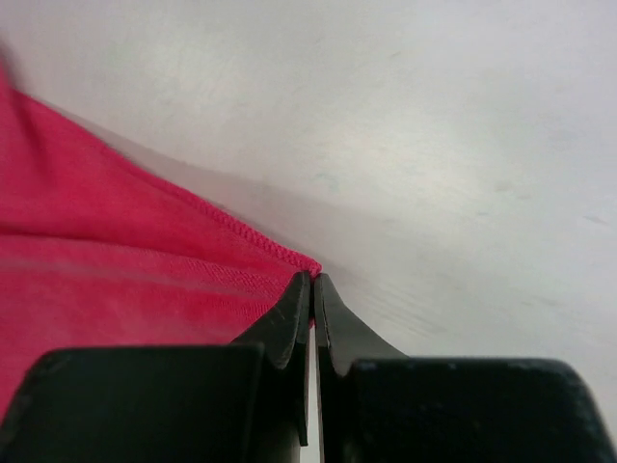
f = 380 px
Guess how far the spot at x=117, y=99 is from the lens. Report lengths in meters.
0.211 meters.
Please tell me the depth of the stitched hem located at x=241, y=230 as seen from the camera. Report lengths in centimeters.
20.4 centimeters.
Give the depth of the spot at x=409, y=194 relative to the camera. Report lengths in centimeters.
22.4 centimeters.
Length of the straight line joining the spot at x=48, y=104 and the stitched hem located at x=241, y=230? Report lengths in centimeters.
13.1 centimeters.
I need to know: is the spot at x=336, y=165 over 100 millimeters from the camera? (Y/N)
Y.
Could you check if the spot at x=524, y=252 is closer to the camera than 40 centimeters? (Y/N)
Y.
